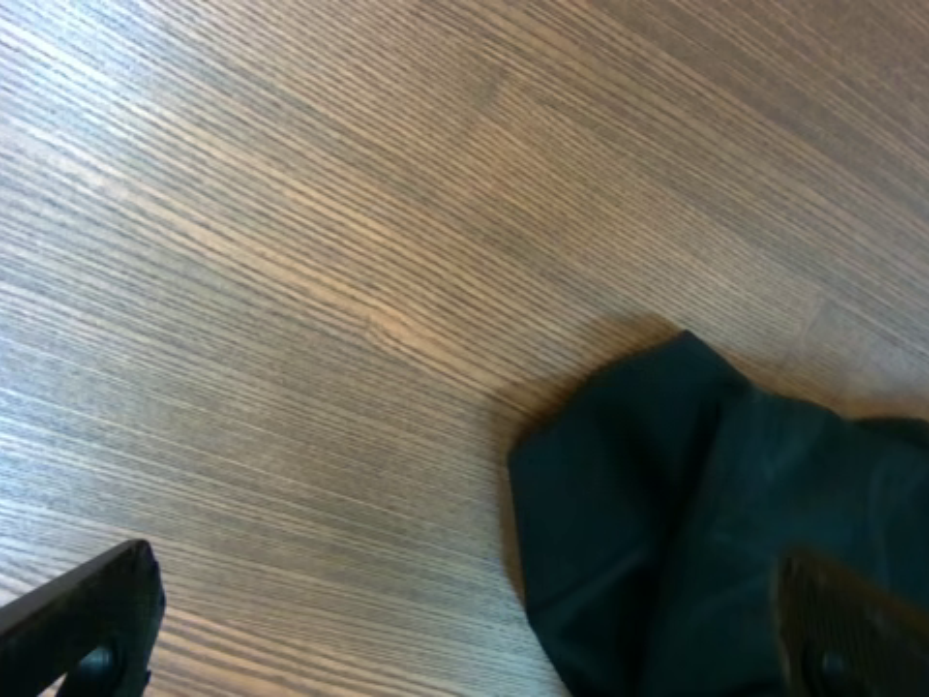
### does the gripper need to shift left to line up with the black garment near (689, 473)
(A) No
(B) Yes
A

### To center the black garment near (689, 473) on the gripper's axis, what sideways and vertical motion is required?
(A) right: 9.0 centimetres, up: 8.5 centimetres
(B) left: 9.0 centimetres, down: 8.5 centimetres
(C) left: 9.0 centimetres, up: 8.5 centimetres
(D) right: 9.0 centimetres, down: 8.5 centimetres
D

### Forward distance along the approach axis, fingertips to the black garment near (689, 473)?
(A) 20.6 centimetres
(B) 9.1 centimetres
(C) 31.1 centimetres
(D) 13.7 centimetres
D

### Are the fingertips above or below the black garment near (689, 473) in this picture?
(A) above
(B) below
B

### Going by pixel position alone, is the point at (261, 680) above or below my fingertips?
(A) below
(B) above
A

